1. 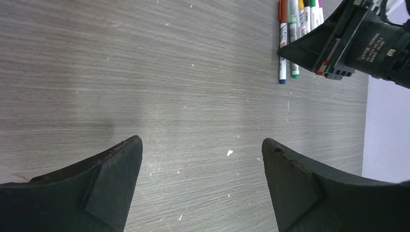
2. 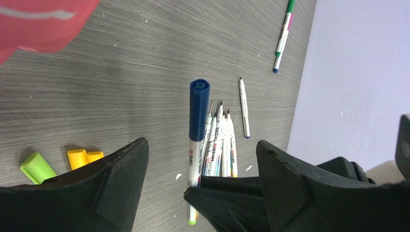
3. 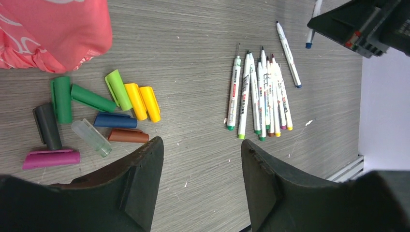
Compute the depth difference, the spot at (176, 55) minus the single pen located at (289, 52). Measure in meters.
-0.115 m
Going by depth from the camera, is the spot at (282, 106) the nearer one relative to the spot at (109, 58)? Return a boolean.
false
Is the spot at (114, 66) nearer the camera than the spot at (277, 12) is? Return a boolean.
true
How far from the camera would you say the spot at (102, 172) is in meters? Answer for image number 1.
0.092 m
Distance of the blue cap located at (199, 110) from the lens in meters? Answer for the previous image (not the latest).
0.132 m
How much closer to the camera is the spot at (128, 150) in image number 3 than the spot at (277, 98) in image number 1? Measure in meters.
0.123 m
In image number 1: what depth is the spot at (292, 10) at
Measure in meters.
0.355 m
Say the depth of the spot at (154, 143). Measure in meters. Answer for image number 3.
0.128 m
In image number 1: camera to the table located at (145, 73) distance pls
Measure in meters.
0.223 m
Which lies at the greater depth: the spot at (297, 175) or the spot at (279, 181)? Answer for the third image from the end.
the spot at (279, 181)
